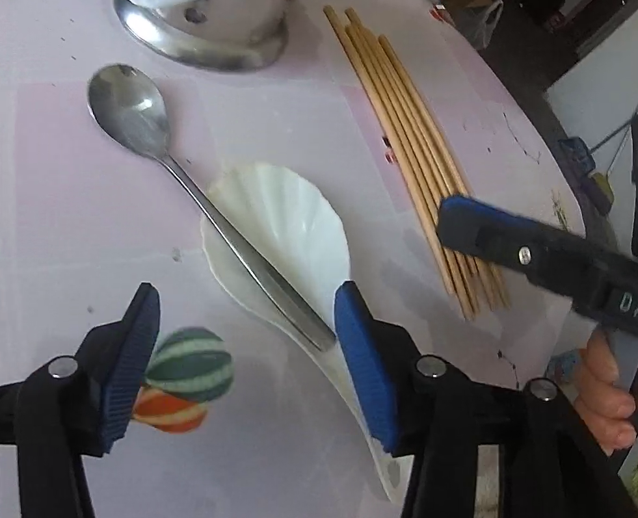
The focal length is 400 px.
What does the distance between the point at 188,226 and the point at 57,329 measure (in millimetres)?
75

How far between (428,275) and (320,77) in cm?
15.3

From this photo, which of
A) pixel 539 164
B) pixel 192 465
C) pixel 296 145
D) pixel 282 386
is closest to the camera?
pixel 192 465

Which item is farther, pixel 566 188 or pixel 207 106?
pixel 566 188

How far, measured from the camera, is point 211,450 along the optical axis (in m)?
0.144

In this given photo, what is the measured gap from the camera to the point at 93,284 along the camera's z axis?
14.1 centimetres

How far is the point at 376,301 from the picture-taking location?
0.719ft

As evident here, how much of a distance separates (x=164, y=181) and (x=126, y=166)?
20 mm

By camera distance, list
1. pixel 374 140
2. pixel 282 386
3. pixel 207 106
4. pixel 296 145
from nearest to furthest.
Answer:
1. pixel 282 386
2. pixel 207 106
3. pixel 296 145
4. pixel 374 140

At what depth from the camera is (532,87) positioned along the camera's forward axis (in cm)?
218.0

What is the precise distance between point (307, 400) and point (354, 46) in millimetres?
262

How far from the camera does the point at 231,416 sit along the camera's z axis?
155 millimetres

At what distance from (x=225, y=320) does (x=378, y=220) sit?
4.56 inches

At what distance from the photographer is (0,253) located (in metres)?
0.122

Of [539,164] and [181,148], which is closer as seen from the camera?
[181,148]

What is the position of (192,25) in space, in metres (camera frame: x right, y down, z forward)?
(-0.068, -0.129, 0.186)

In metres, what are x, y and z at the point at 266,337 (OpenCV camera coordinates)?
(-0.023, 0.036, 0.177)

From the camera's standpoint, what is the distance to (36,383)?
63 millimetres

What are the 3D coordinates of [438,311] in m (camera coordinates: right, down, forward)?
(0.075, 0.034, 0.243)

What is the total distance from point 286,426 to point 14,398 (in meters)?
0.123

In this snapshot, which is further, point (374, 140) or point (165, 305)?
point (374, 140)

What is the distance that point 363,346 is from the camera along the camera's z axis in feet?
0.317

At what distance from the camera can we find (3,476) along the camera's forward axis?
3.62 inches
